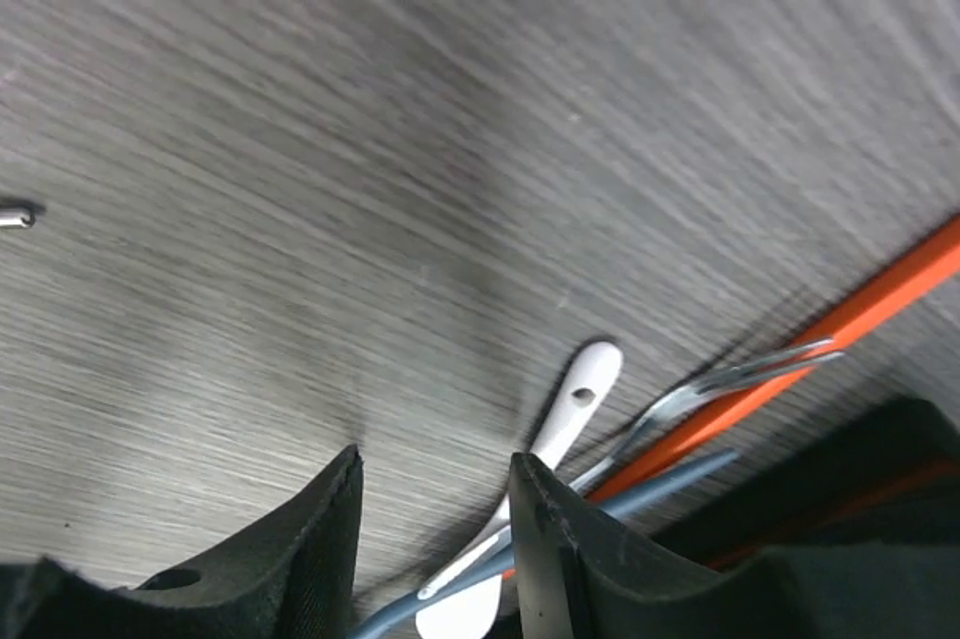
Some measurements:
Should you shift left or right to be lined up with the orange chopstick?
Right
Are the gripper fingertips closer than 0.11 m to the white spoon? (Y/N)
Y
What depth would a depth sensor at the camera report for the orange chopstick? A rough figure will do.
0.12 m
